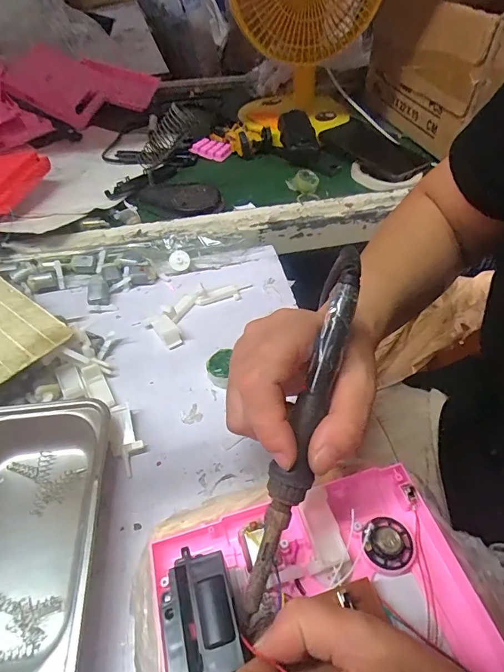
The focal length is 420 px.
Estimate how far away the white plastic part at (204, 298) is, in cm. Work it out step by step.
Edge pixels: (169, 350), (251, 284)
Actual size ≈ 10.7 cm
Size in the image = √((251 - 169)² + (350 - 284)²) = 105 px
Distance = focal length · actual size / size in the image = 420 · 10.7 / 105 = 42.8 cm
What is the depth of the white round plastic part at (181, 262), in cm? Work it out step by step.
Edge pixels: (168, 261), (191, 261)
Actual size ≈ 2.6 cm
Size in the image = 191 - 168 = 23 px
Distance = focal length · actual size / size in the image = 420 · 2.6 / 23 = 47.5 cm
